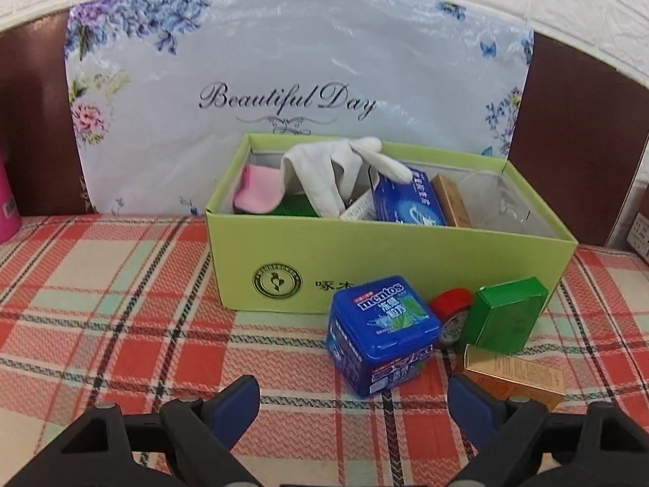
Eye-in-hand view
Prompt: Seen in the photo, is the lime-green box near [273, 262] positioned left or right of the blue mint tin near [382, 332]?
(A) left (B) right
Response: (A) left

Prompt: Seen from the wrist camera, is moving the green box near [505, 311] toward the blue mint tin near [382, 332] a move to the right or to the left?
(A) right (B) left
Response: (B) left

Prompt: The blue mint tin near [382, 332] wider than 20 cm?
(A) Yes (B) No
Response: (B) No

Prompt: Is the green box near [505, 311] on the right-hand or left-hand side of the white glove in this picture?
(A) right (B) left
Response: (A) right

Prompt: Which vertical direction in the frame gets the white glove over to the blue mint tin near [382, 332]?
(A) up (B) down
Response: (B) down

